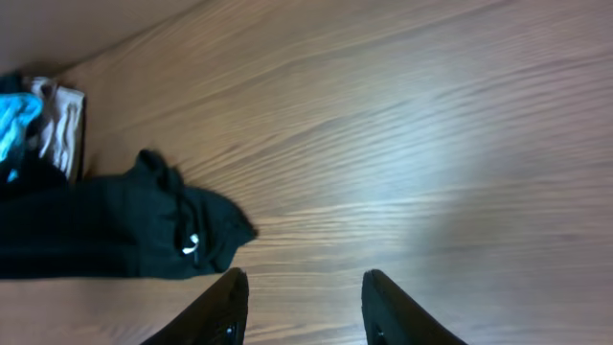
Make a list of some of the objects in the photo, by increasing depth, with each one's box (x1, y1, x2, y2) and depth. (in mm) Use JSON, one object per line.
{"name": "black cloth", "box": [0, 150, 256, 279], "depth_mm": 535}
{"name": "white patterned cloth", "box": [31, 77, 84, 182], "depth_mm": 604}

